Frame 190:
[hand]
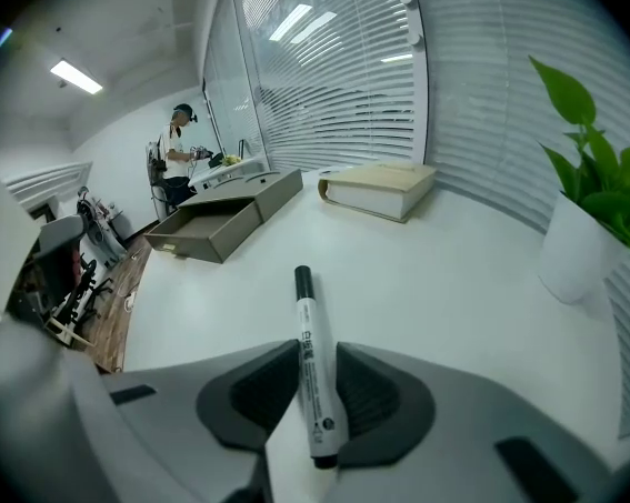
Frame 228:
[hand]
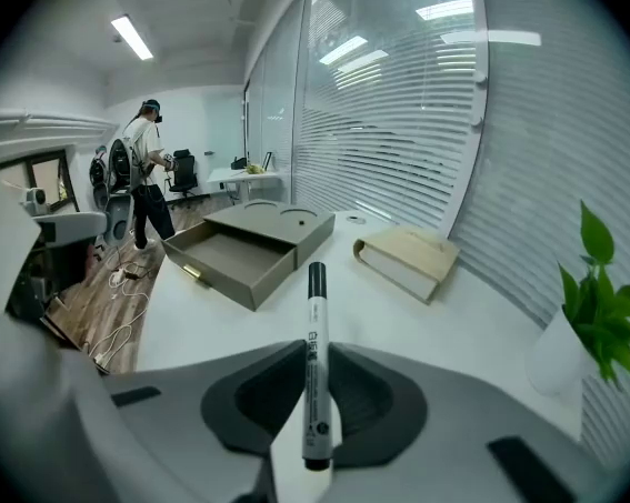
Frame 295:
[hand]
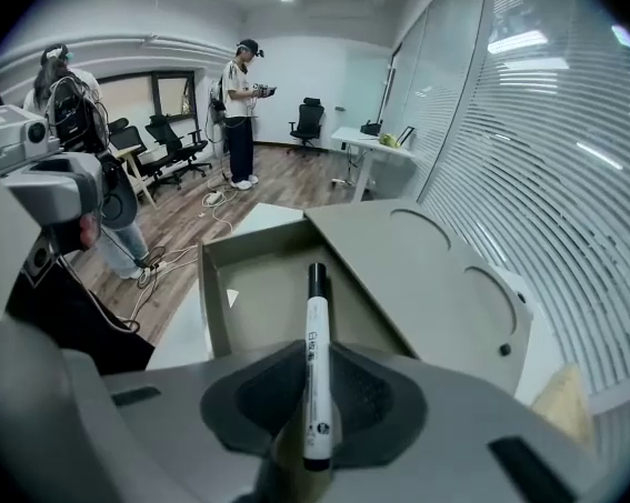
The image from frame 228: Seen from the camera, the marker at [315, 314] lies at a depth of 12cm.
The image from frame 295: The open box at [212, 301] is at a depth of 11cm.
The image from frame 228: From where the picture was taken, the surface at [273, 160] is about 151cm away.
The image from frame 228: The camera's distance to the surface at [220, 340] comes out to 16cm.
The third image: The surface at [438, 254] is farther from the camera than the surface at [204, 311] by 6cm.
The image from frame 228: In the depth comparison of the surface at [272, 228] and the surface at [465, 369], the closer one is the surface at [465, 369].
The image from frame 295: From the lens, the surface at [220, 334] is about 10cm away.
